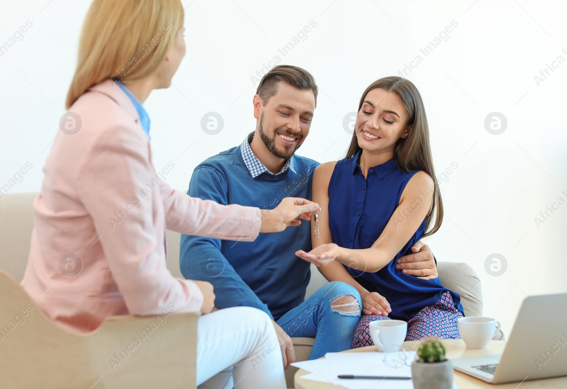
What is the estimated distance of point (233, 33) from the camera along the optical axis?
8.84ft

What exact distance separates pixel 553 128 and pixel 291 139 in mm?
2335

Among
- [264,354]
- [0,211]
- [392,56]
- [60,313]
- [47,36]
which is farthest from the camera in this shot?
[392,56]

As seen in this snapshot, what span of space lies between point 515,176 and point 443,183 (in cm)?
56

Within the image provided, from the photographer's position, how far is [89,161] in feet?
2.66

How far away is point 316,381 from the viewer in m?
1.00

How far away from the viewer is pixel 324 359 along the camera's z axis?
3.78 ft

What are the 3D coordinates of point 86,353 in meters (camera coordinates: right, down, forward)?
(-0.33, 0.27, 0.79)

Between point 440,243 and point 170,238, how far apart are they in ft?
6.27

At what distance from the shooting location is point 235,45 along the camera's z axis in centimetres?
270

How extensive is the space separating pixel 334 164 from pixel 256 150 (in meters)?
0.35

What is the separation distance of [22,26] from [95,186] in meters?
2.04

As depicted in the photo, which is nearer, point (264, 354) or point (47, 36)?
point (264, 354)

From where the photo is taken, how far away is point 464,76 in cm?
317

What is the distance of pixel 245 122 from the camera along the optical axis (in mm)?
2709

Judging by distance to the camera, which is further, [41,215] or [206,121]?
[206,121]

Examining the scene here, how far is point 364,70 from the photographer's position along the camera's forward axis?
2.95 m

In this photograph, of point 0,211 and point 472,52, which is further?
point 472,52

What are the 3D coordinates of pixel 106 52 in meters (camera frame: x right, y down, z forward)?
(-0.36, -0.29, 0.94)

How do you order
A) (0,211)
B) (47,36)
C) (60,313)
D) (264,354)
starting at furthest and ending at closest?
(47,36)
(0,211)
(264,354)
(60,313)

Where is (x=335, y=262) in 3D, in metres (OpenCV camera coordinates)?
(0.21, 0.27, 1.87)

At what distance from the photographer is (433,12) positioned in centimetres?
309

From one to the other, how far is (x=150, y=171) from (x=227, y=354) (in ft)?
1.34
